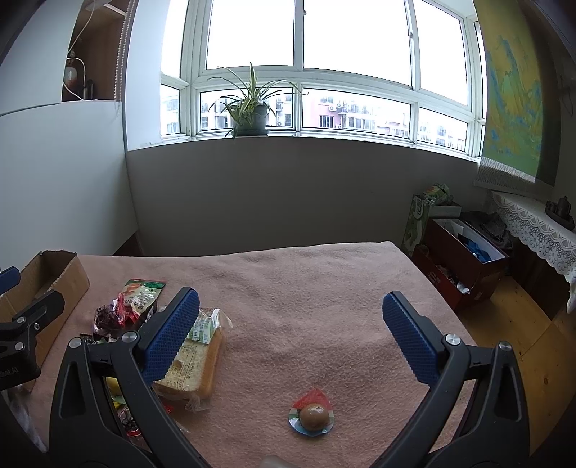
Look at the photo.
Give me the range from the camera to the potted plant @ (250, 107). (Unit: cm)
Close to 65.2 cm.

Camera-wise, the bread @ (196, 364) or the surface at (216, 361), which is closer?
Looks like the bread @ (196, 364).

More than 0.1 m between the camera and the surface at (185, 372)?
yes

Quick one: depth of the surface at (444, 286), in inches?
I'd estimate 22.5 in.

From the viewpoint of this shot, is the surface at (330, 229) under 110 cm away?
yes

